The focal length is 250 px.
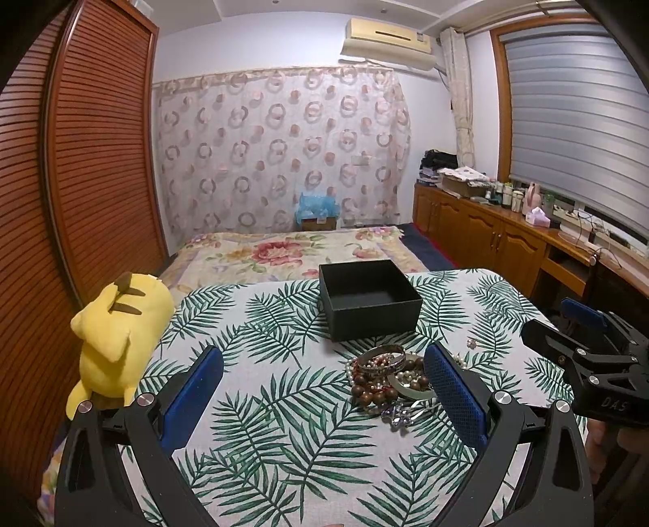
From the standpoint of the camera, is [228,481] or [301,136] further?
[301,136]

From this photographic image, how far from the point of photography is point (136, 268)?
915 mm

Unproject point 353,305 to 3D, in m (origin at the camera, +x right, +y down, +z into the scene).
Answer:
(0.047, 0.049, 0.411)

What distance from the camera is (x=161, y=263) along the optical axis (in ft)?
3.860

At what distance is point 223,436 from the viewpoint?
0.205m

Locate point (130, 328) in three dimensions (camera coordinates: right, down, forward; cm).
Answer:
(-47.3, 12.6, 46.1)

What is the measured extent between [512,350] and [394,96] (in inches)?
93.19

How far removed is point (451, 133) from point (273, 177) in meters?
1.841

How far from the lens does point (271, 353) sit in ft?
1.041

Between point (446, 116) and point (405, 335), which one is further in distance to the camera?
point (446, 116)

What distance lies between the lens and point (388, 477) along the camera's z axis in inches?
6.65

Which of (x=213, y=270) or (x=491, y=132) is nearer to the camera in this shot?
(x=213, y=270)

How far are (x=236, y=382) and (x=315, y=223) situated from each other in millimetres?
1851

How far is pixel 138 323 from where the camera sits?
19.54 inches

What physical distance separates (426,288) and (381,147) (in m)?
1.999

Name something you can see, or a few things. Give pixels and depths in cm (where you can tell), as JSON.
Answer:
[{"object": "silver bangle", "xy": [381, 358]}, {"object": "yellow plush", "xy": [117, 332], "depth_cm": 41.2}]

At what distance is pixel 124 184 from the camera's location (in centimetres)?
78.4

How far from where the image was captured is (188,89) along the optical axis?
1.476 m
